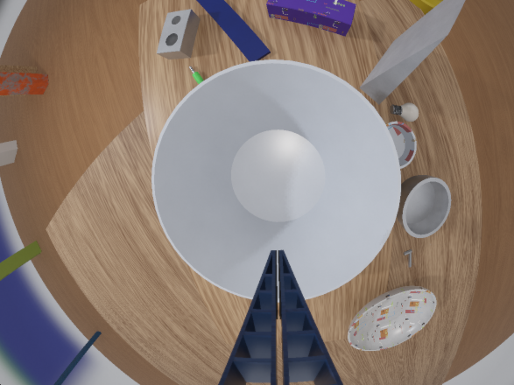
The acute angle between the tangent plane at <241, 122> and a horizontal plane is 60°.
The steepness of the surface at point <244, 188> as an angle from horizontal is 0°.
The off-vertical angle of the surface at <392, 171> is 31°.
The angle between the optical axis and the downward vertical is 19°.
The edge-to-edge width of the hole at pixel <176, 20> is 0.6 in.
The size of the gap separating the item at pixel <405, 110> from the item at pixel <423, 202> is 2.7 in.
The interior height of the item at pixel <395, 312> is 1.5 in.
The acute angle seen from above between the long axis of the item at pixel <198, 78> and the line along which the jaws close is 57°.
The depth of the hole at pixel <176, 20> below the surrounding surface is 0.3 in.
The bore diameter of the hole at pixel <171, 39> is 0.7 in.
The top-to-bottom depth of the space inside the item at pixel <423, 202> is 1.2 in.
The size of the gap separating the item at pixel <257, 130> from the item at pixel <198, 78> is 3.1 in.
